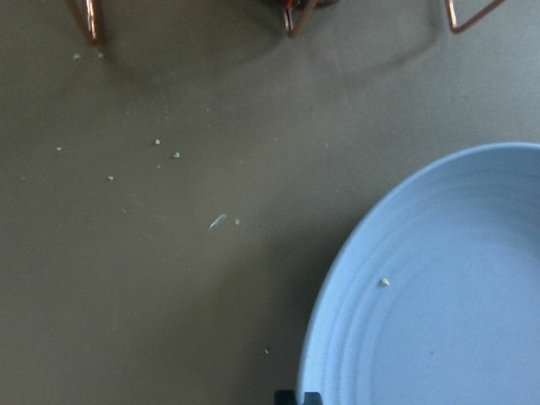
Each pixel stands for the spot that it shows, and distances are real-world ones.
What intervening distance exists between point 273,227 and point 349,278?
0.137 ft

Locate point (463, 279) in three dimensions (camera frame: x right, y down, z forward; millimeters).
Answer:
(100, 39, 202)

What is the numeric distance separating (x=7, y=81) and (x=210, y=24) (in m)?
0.092

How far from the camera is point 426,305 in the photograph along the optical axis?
0.197 m

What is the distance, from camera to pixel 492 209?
0.201m

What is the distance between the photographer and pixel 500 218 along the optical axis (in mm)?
203

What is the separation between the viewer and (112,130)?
0.174 meters

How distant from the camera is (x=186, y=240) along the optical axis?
0.177 m

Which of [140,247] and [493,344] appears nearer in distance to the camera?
[140,247]

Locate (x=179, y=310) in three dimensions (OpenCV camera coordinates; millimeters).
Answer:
(-41, 47, 175)

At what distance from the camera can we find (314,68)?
0.193 meters

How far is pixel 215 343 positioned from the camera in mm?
177

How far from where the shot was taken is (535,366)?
20.6cm

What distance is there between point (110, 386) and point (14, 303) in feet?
0.174

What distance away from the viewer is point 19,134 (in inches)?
6.57

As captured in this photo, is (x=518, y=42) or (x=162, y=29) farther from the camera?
(x=518, y=42)

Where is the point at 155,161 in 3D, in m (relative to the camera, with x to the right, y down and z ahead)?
(-0.052, -0.019, 0.177)

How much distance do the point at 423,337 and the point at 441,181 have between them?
0.078 metres

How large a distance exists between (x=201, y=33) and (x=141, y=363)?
0.499 ft

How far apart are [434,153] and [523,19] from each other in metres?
0.098

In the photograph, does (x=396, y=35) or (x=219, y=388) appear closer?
(x=219, y=388)
